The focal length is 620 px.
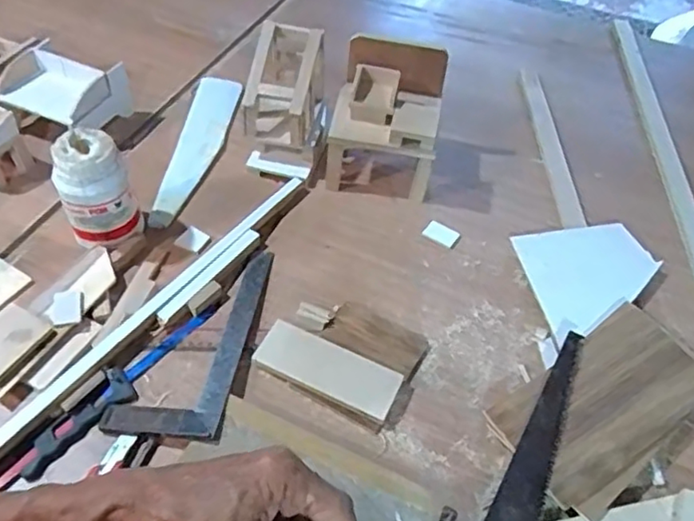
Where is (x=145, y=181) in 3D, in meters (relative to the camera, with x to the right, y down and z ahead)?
(-0.261, -0.102, 0.806)

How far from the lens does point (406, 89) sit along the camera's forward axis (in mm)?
820

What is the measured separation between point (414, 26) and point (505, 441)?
0.769m

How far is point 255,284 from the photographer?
0.713m

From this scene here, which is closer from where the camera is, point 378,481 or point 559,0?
point 378,481

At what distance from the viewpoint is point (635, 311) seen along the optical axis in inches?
27.12

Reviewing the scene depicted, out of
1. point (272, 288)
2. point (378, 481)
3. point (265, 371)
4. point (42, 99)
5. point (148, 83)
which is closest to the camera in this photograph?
point (378, 481)

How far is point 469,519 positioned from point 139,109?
0.696 meters

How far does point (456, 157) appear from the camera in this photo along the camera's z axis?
0.866 metres

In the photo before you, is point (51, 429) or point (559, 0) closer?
point (51, 429)

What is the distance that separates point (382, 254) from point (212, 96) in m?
0.384

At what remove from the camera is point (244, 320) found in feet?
2.205

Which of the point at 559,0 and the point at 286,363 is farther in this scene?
the point at 559,0

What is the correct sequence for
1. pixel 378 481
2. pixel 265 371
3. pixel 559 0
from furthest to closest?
pixel 559 0, pixel 265 371, pixel 378 481

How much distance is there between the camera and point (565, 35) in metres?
1.097

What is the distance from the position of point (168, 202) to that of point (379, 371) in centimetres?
35.2

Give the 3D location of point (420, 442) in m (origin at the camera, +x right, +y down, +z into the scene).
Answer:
(0.072, 0.178, 0.608)

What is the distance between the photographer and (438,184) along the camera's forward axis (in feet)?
2.713

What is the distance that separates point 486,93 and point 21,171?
26.60 inches

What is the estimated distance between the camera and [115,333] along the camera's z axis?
25.16 inches

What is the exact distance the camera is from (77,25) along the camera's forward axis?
40.41 inches

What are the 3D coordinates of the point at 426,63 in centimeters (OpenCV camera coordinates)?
(10.3, -25.4, 80.0)

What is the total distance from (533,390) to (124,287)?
45.1cm
